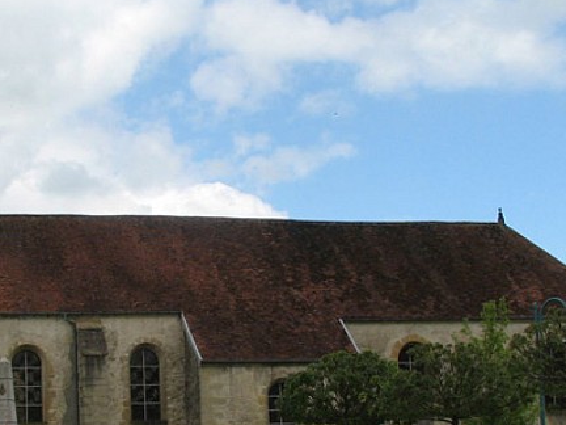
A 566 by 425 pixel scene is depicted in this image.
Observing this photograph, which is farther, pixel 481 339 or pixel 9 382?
pixel 481 339

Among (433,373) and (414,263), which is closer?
(433,373)

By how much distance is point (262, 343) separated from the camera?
39099mm

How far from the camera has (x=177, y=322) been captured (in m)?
39.5

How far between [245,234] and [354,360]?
10287 millimetres

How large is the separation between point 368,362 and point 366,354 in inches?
11.8

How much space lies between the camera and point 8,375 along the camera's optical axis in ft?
104

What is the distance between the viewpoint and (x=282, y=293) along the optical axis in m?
41.1

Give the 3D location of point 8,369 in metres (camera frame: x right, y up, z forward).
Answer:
(-6.52, -3.73, 31.77)

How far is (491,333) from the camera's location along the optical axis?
121ft

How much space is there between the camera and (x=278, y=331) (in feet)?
130

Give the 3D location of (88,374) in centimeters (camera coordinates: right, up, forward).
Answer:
(-551, -459, 3797)

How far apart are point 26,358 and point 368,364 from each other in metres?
10.3

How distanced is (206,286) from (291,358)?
3702 millimetres

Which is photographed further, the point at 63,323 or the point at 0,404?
the point at 63,323

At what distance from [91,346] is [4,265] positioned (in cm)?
360

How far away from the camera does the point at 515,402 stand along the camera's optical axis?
32850mm

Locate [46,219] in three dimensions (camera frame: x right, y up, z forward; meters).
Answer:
(-7.35, -0.23, 41.49)

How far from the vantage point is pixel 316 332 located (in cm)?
3989

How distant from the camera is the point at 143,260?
4096 cm

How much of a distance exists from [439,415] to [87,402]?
35.4ft
